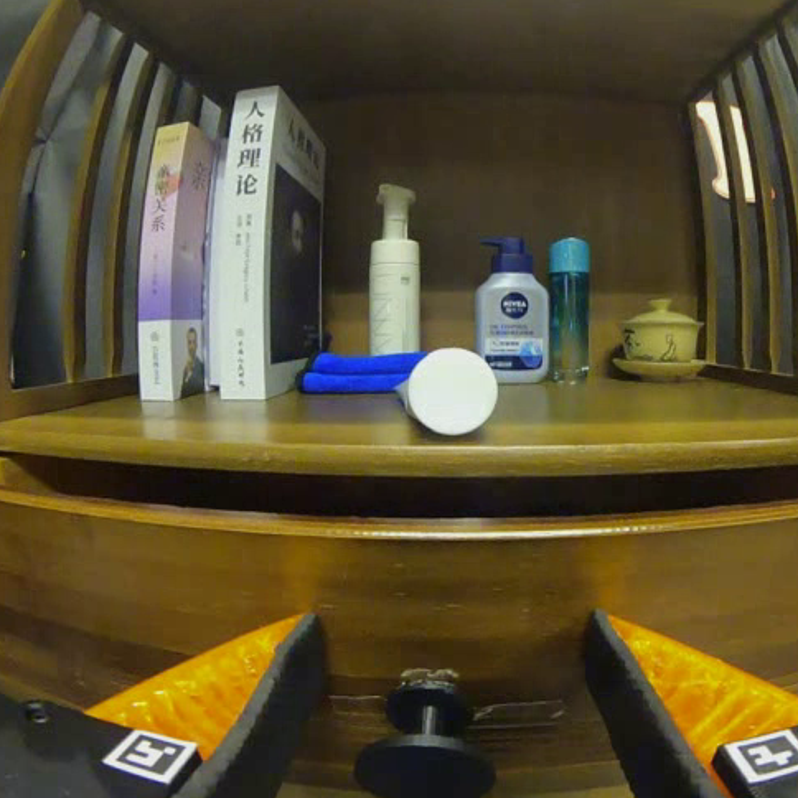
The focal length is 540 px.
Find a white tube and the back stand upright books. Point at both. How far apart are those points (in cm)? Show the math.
White tube: pixel (449, 391), depth ≈ 21.8 cm
Back stand upright books: pixel (231, 243), depth ≈ 32.7 cm
Gap across the image ≈ 19.6 cm
Depth gap = 32.7 − 21.8 = 10.9 cm
Total distance = √(gap across the image² + depth gap²) = √(19.6² + 10.9²) = 22.4 cm
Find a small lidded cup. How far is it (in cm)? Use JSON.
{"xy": [661, 335], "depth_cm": 44.9}
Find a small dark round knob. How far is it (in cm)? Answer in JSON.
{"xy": [426, 762], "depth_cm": 10.6}
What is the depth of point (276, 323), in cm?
36.6
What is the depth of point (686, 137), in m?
0.50
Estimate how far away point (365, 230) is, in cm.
52.2
